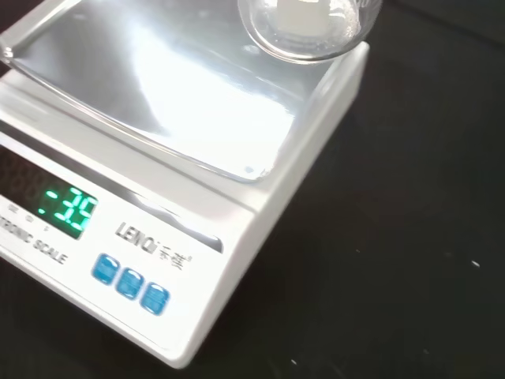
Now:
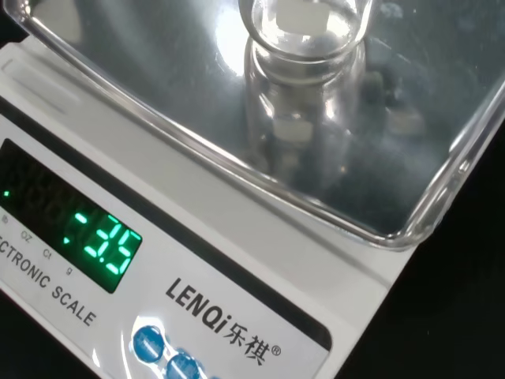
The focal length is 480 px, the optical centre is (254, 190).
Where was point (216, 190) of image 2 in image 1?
[147, 165]
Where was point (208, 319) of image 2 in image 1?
[145, 246]
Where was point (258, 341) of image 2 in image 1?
[178, 255]
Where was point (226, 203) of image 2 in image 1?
[153, 172]
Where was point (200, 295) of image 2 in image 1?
[138, 231]
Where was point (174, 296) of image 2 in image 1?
[121, 234]
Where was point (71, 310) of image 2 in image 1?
[48, 255]
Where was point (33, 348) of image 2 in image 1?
[17, 297]
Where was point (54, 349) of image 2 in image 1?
[33, 296]
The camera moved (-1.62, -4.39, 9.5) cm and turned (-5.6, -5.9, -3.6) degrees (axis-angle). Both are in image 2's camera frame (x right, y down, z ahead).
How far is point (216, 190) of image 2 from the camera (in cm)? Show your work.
In image 1: (147, 165)
Lens distortion: small
Without the rotation = (147, 165) rotated by (5.6, 5.9, 3.6) degrees = (200, 113)
Parallax in y = 113 - 190 = -77 px
Pixels from centre = 113 - 190 = -77 px
Depth = (focal length × move down - pixels from centre × move ahead) / parallax = (480 × (-4.39) - (-77) × 9.5) / (-77) = (-2107.2 - (-731.5)) / (-77) = -1375.7 / (-77) = 17.9 cm
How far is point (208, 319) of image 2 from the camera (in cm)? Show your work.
In image 1: (145, 246)
Lens distortion: small
Without the rotation = (145, 246) rotated by (5.6, 5.9, 3.6) degrees = (195, 193)
Parallax in y = 193 - 319 = -126 px
Pixels from centre = 193 - 190 = 3 px
Depth = (focal length × move down - pixels from centre × move ahead) / parallax = (480 × (-4.39) - 3 × 9.5) / (-126) = (-2107.2 - 28.5) / (-126) = -2135.7 / (-126) = 16.9 cm
